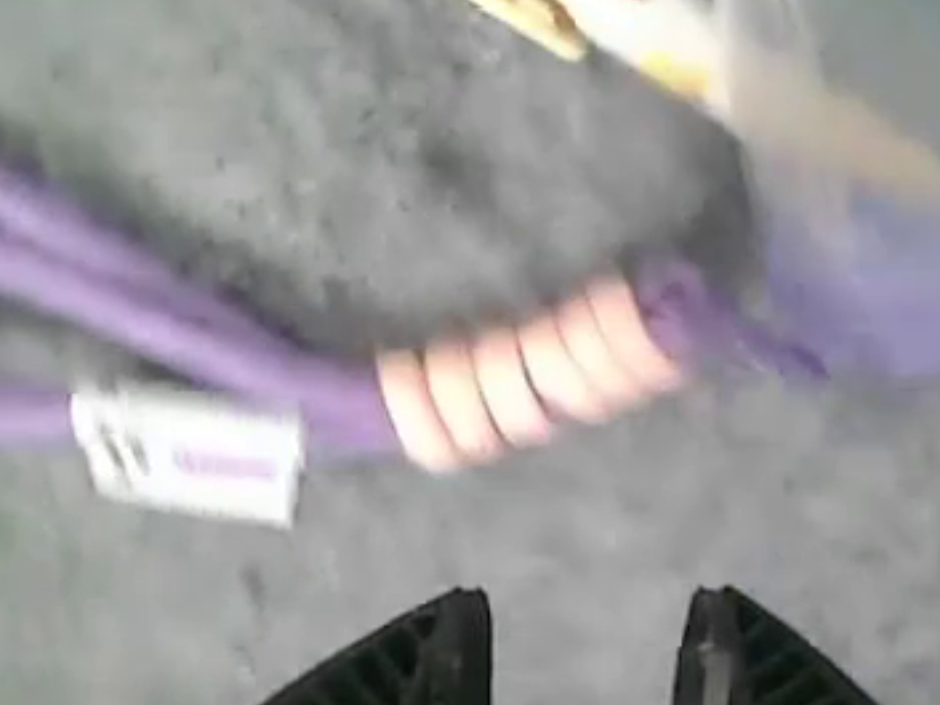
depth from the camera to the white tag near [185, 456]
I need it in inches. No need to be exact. 7 inches.
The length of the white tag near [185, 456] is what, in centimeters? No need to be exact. 3 centimeters.
